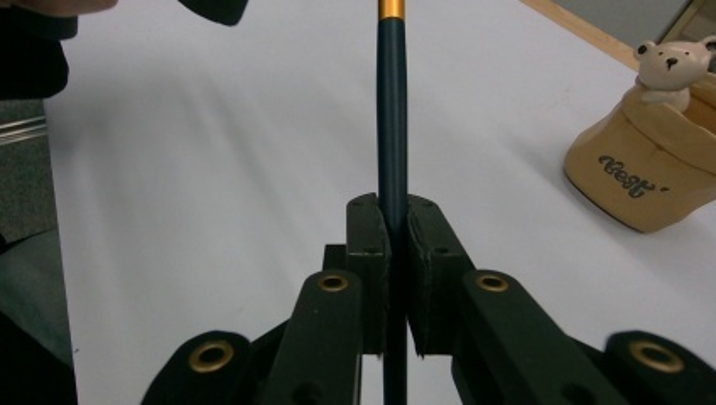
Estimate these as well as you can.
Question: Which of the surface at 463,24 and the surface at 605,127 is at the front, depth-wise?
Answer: the surface at 605,127

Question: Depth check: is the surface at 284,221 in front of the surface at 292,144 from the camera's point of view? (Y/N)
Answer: Y

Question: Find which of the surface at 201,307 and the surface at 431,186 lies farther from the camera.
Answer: the surface at 431,186

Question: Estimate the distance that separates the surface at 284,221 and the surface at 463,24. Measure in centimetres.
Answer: 31.7 cm

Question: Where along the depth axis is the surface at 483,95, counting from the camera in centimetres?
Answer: 31.9 cm

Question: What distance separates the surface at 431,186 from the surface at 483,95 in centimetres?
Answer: 12.5 cm

